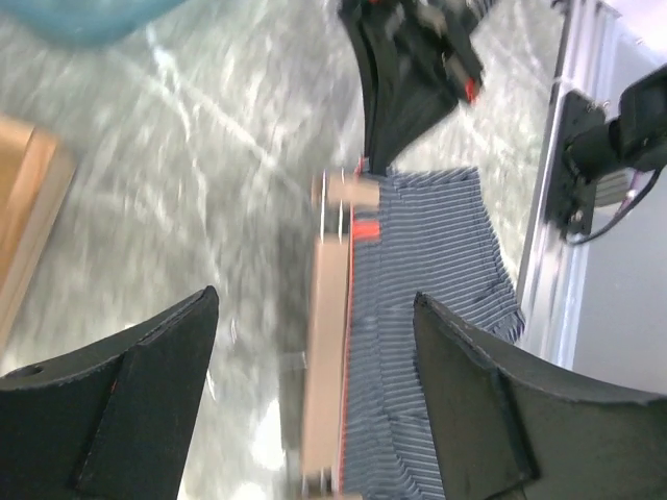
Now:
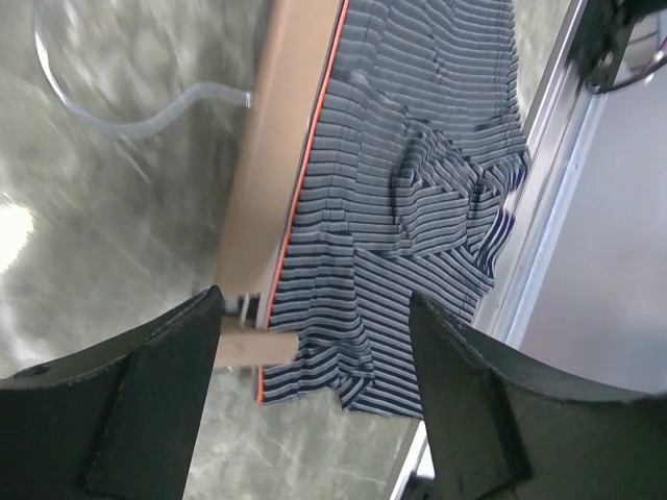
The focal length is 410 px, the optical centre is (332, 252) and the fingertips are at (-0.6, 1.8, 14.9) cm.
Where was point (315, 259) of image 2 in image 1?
[364, 437]
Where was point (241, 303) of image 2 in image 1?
[319, 474]
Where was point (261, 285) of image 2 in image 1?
[330, 460]
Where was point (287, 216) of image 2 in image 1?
[339, 423]
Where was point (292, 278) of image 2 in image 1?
[350, 453]
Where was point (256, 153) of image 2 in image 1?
[313, 397]
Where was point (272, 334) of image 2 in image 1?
[343, 494]
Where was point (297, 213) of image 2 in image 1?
[345, 415]
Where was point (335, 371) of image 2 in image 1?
out of view
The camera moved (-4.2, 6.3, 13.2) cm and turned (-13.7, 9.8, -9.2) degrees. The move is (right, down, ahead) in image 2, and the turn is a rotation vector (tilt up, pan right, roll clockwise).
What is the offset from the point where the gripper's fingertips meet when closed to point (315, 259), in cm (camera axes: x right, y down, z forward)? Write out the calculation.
Match in image 1: (364, 437)
Lens distortion: small
With the camera's turn undone = (364, 437) rotated by (13.7, -9.8, 9.2) degrees = (273, 327)
Parallax in y = 327 - 259 = 68 px
Pixels from centre = 327 - 252 = 75 px
Depth = (focal length * move down - pixels from centre * move ahead) / parallax = (410 * 6.3 - 75 * 13.2) / 68 = (2583 - 990) / 68 = 1593 / 68 = 23.4 cm
Right of the camera = (x - centre x) * depth / focal length = (315 - 332) * 23.4 / 410 = -1.0 cm
Down from the camera = (y - centre y) * depth / focal length = (259 - 252) * 23.4 / 410 = 0.4 cm
From the fingertips = (right, down, depth) - fingertips = (-1.0, 0.4, 23.4) - (-0.6, 1.8, 14.9) = (-0.4, -1.4, 8.5) cm
Would the fingertips close on that exact spot? no
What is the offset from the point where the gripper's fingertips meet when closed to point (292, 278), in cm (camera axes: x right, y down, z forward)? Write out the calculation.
Match in image 1: (350, 453)
Lens distortion: small
With the camera's turn undone = (350, 453) rotated by (13.7, -9.8, 9.2) degrees = (258, 339)
Parallax in y = 339 - 278 = 61 px
Pixels from centre = 339 - 252 = 87 px
Depth = (focal length * move down - pixels from centre * move ahead) / parallax = (410 * 6.3 - 87 * 13.2) / 61 = (2583 - 1148.4) / 61 = 1434.6 / 61 = 23.5 cm
Right of the camera = (x - centre x) * depth / focal length = (292 - 332) * 23.5 / 410 = -2.3 cm
Down from the camera = (y - centre y) * depth / focal length = (278 - 252) * 23.5 / 410 = 1.5 cm
From the fingertips = (right, down, depth) - fingertips = (-2.3, 1.5, 23.5) - (-0.6, 1.8, 14.9) = (-1.7, -0.3, 8.6) cm
Would the fingertips close on that exact spot? no
